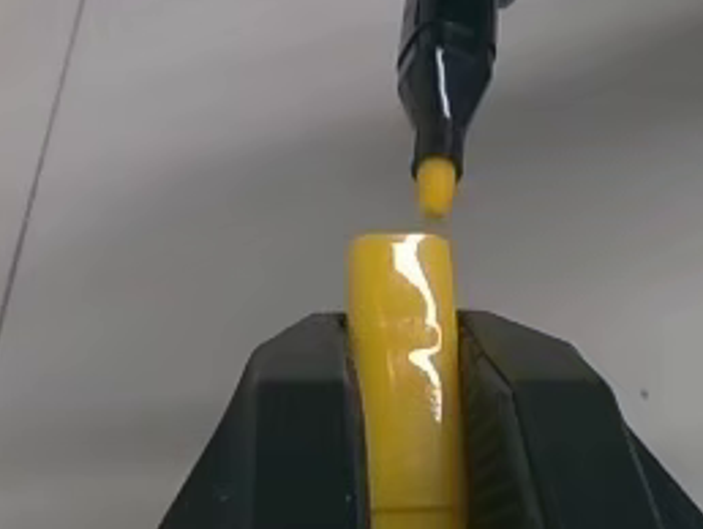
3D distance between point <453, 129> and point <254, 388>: 1.9 in
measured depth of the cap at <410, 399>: 3.6 in
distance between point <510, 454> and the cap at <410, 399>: 0.7 in
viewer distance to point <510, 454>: 2.9 in
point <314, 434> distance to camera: 2.9 in
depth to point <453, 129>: 4.6 in
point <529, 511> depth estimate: 2.7 in
